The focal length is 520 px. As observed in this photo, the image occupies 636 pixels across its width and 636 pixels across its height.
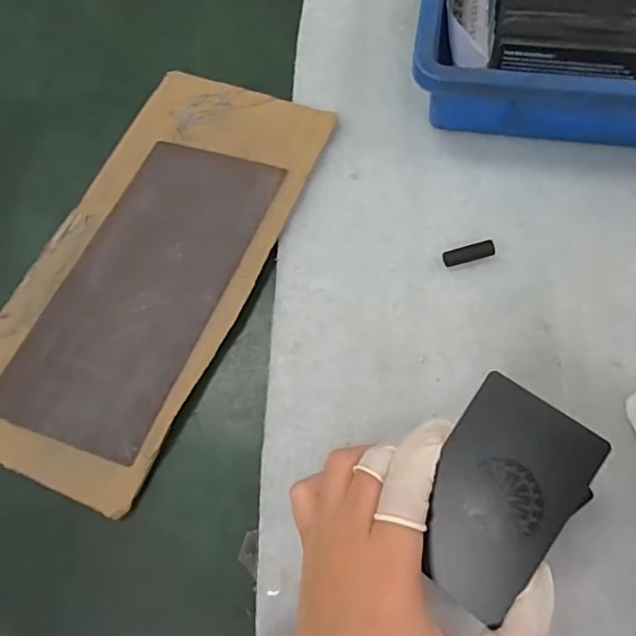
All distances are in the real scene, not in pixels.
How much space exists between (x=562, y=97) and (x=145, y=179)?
27.0 centimetres

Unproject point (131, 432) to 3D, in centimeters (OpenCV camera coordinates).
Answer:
(-10.1, 6.2, 29.8)

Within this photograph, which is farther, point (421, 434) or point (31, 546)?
point (31, 546)

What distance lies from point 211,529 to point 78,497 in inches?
2.94

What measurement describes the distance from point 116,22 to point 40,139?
11.7 centimetres

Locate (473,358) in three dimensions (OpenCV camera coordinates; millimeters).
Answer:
(89, 22, 294)

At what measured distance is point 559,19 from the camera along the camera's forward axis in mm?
304

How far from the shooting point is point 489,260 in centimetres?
31.2

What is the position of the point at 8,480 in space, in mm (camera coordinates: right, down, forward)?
(-168, 87, 302)

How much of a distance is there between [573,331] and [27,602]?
1.061 ft

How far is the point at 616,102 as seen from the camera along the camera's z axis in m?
0.274

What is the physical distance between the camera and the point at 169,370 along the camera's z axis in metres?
0.310

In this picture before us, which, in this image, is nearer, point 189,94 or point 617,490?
point 617,490

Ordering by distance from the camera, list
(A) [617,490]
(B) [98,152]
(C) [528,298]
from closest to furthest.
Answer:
(A) [617,490]
(C) [528,298]
(B) [98,152]

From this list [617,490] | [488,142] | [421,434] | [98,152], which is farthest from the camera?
[98,152]

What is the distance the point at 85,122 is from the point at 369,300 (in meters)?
0.256

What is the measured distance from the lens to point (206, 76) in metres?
0.379

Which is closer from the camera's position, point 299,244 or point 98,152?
point 299,244

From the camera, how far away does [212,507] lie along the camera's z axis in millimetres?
290

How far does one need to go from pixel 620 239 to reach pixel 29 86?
446mm

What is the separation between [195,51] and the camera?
1.294 ft

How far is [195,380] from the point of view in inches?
12.10

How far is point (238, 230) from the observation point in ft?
1.097
